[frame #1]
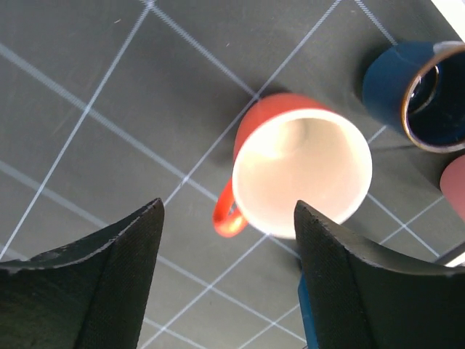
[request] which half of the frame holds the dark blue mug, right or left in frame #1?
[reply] Right
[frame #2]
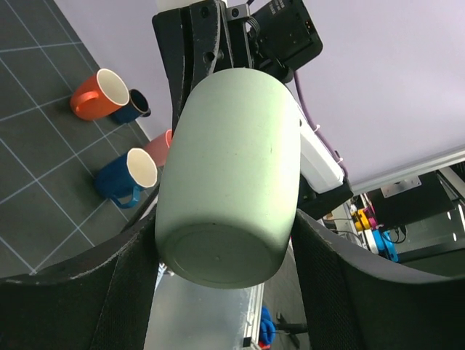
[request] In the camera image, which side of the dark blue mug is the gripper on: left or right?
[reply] Right
